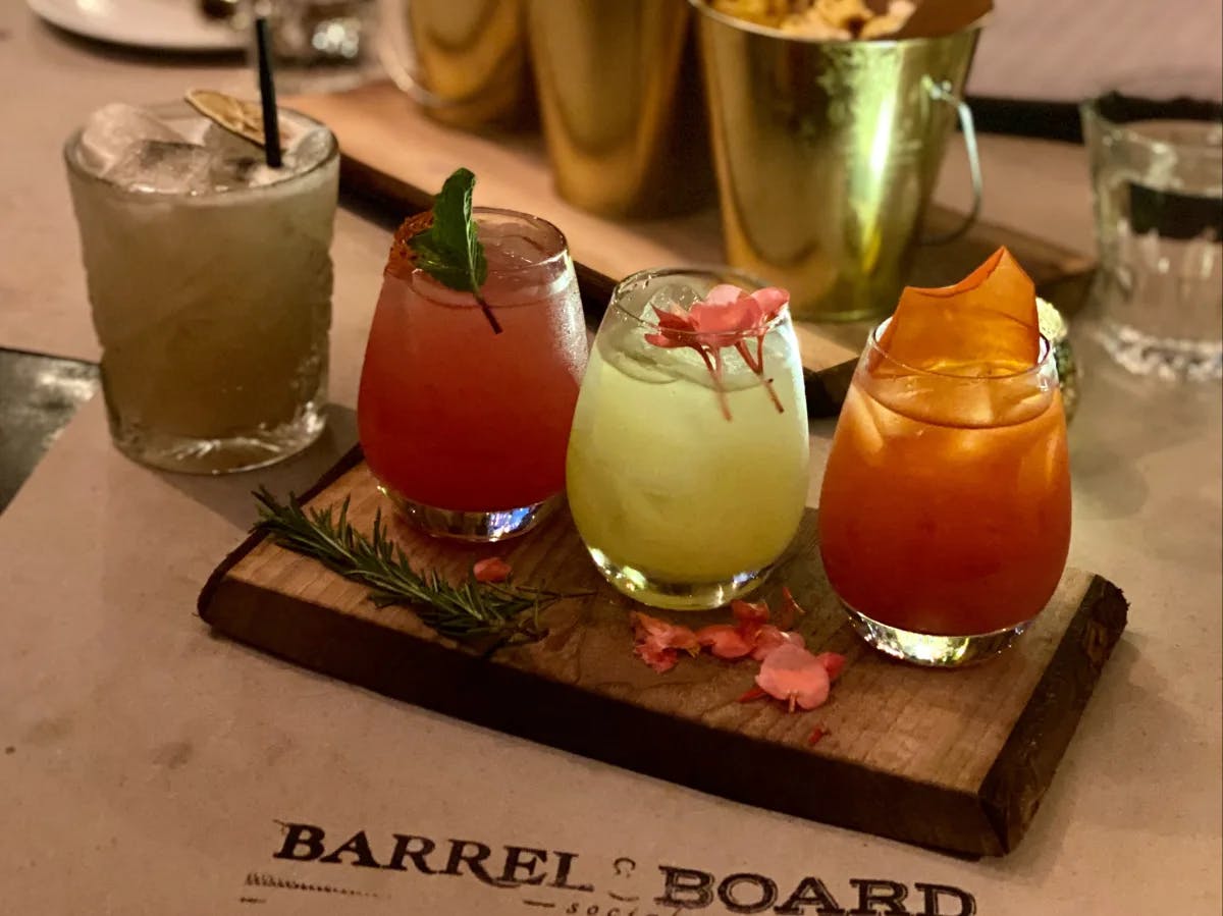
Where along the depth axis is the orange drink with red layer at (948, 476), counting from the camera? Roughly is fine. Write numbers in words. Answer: fifty-eight centimetres
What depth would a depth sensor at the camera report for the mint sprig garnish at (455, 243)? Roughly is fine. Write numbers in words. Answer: sixty-one centimetres
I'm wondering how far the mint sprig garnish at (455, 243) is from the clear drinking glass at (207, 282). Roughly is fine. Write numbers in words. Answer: eleven centimetres
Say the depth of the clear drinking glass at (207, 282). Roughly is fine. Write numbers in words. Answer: sixty-seven centimetres
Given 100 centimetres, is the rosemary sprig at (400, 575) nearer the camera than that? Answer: yep
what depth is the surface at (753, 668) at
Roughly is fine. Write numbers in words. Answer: sixty centimetres
